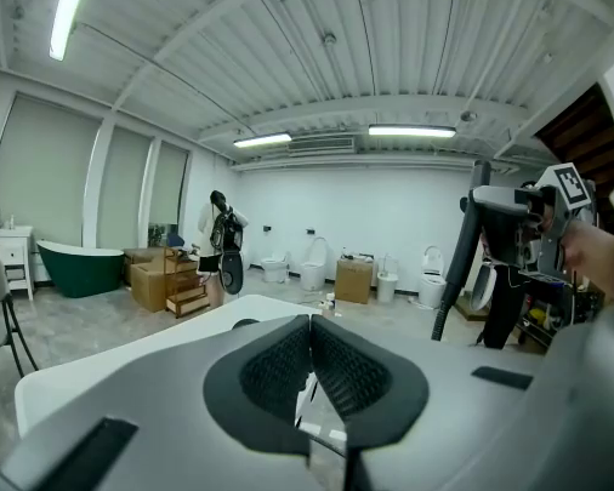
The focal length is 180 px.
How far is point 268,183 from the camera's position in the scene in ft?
14.586

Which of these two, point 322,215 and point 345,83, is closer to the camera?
point 345,83

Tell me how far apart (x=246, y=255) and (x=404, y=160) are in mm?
4128

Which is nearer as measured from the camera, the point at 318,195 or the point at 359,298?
the point at 359,298

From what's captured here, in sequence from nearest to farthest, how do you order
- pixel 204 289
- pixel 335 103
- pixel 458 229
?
pixel 335 103, pixel 204 289, pixel 458 229

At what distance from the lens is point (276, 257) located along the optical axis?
4103 mm

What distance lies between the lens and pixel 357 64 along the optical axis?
55.42 inches

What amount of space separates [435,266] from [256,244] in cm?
405.3

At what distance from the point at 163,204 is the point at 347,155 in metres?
3.897

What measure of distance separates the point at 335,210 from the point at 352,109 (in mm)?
2133

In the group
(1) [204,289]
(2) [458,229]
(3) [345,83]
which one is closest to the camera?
(3) [345,83]

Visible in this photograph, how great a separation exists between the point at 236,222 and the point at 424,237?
3360 millimetres

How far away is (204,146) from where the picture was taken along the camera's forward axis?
3.430 m

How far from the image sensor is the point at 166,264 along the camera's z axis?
1.876m

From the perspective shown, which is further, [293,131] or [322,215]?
[322,215]

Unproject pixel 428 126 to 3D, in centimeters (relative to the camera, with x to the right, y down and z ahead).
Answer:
(167.2, -157.5, 189.7)

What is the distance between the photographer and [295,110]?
2298 millimetres

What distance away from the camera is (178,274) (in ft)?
6.518

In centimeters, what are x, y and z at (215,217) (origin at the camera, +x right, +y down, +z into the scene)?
(-96.8, -28.0, 180.3)

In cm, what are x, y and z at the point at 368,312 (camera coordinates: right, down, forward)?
(93.7, 104.6, 272.0)

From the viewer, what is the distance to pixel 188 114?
245.7 centimetres

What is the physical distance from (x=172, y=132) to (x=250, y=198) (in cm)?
243.6

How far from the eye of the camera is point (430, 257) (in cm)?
315.7
